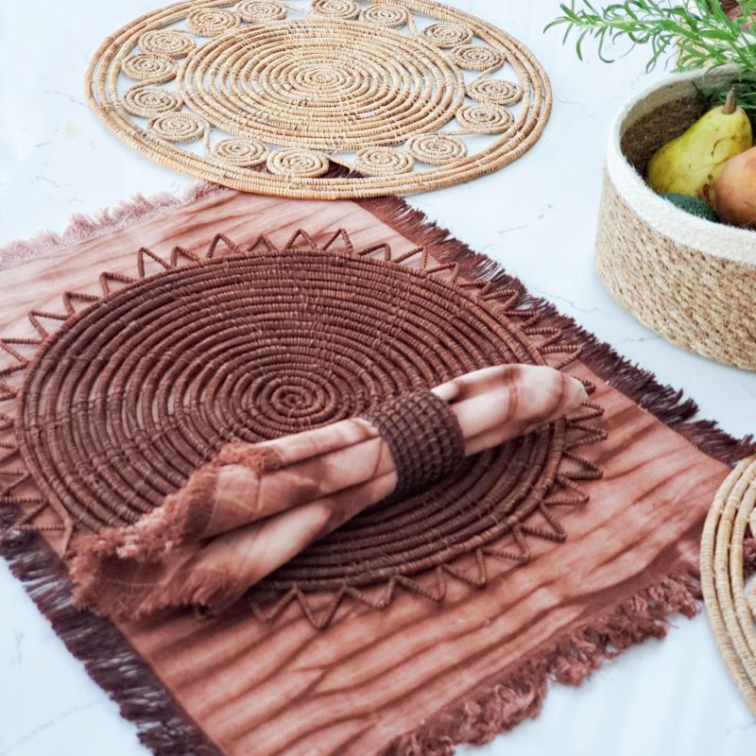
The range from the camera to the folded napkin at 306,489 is 35.6 in.
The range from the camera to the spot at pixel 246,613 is 35.2 in.
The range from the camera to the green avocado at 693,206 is 41.7 in.
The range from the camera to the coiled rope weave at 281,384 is 40.2 in.
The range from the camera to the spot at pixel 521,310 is 43.8 in.
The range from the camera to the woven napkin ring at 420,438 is 37.1 in.
